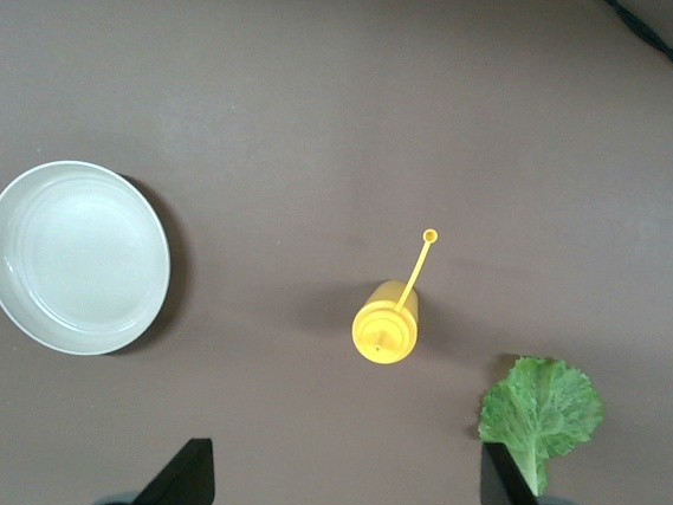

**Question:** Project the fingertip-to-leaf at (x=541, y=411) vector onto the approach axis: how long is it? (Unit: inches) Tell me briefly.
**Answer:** The leaf at (x=541, y=411): 11.0 inches.

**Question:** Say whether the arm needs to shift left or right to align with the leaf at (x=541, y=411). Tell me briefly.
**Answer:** Right, as far as I can tell.

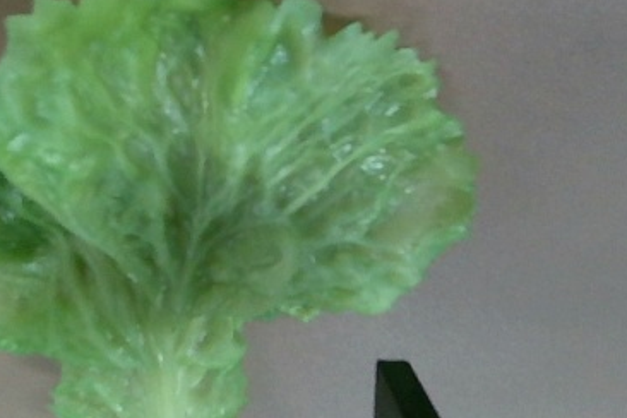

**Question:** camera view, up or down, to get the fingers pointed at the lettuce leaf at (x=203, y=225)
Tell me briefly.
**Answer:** Direction: up.

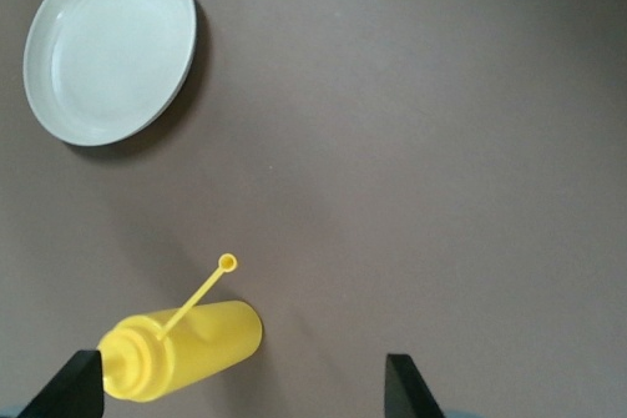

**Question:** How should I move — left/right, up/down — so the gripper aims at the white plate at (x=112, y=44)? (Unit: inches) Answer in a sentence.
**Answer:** You'd go 6.0 inches left and 6.5 inches up.

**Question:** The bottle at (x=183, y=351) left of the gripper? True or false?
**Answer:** true

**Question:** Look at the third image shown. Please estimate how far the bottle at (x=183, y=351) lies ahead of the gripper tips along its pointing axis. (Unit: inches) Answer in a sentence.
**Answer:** That'd be 4.5 inches.

